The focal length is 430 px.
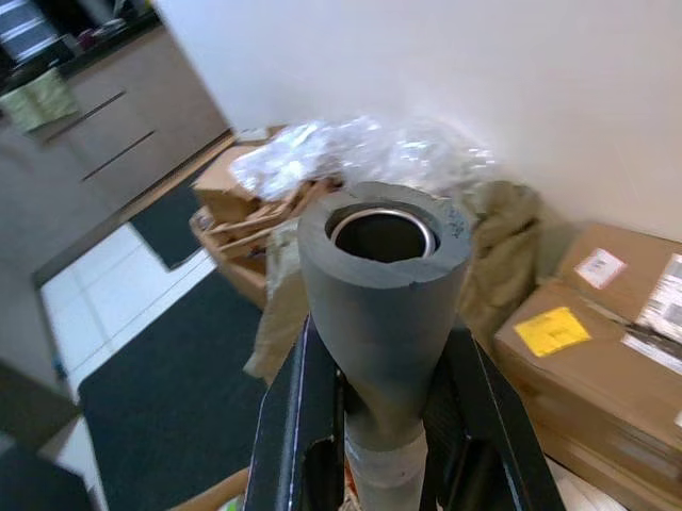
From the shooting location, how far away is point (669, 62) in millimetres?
516

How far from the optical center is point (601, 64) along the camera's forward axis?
22.41 inches

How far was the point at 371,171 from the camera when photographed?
87.7cm

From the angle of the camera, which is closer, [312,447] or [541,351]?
[312,447]

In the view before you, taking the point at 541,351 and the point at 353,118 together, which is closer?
the point at 541,351

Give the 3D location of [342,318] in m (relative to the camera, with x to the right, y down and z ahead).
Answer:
(0.000, 0.010, 0.062)

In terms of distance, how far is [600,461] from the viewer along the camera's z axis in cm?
68.2

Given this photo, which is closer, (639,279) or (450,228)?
(450,228)

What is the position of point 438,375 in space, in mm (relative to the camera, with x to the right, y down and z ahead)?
(18, 23, 78)

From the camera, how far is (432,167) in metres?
0.80

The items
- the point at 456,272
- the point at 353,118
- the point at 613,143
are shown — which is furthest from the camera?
the point at 353,118

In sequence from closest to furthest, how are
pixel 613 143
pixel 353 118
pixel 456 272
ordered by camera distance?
pixel 456 272 < pixel 613 143 < pixel 353 118

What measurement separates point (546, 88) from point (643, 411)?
480 millimetres

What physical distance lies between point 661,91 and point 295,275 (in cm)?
57.6

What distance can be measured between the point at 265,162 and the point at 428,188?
45.9 centimetres

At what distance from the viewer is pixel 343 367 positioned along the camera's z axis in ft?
0.23

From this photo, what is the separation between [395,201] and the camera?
0.07 meters

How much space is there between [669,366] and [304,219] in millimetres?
725

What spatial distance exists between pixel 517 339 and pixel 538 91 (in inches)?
15.43

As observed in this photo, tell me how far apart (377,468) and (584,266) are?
73.5 cm

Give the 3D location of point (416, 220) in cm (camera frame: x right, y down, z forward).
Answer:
(1.2, -0.5, 7.1)

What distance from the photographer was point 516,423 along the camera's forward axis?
0.07m

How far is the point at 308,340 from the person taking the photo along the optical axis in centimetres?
8.0
